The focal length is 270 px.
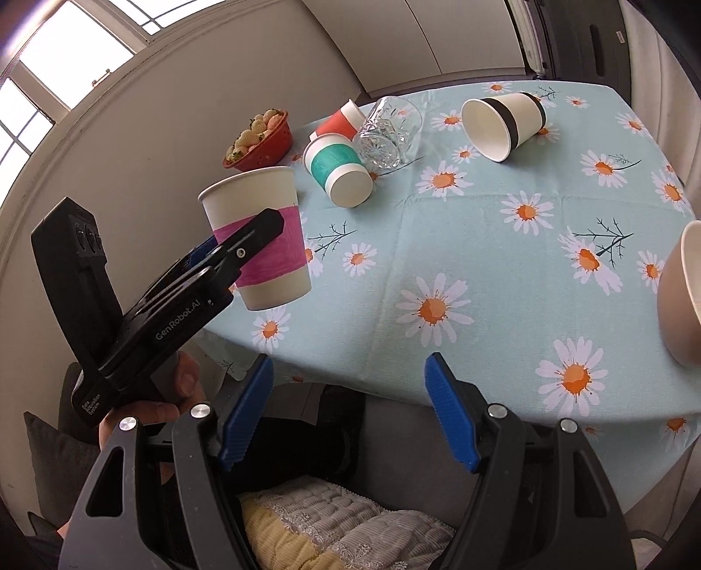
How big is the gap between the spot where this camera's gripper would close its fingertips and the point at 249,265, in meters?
0.092

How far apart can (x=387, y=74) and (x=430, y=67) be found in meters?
0.264

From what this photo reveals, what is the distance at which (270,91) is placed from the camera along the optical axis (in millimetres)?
850

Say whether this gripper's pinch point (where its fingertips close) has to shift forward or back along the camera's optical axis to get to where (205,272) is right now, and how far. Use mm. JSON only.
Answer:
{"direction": "back", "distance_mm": 23}

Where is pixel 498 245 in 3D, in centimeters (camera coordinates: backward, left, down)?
(-20.9, -13.4, -4.1)

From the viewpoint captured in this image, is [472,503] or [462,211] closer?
[472,503]

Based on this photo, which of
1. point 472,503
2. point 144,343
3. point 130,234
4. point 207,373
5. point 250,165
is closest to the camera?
point 472,503

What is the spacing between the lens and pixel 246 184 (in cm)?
14.8

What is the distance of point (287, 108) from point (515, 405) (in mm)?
1232

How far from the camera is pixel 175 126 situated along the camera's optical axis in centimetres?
58.4

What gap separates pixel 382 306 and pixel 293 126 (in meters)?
1.075

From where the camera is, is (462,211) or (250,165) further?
(250,165)

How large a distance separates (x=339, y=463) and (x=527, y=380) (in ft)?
1.641

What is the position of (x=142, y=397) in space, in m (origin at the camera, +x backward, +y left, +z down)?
(-0.102, 0.107, 0.055)

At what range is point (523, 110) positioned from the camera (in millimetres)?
193

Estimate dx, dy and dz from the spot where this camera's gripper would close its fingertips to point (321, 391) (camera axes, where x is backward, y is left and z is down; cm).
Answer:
(-56.7, 7.1, 23.4)

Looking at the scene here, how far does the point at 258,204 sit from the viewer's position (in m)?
0.155

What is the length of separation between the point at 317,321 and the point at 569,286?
24.0 cm

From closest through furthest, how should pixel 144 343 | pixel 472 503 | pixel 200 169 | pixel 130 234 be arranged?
pixel 472 503
pixel 144 343
pixel 130 234
pixel 200 169

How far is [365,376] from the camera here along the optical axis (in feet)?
0.729

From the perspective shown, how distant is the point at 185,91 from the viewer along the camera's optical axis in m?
0.566

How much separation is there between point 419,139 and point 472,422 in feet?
1.206

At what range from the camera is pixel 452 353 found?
0.636ft

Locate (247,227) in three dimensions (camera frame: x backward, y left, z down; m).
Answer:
(-0.145, 0.058, -0.037)

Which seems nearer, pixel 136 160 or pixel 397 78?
pixel 136 160

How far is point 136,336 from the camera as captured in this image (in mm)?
90

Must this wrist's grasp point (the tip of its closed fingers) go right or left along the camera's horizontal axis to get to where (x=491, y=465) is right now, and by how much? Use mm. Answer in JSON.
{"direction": "right", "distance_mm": 37}
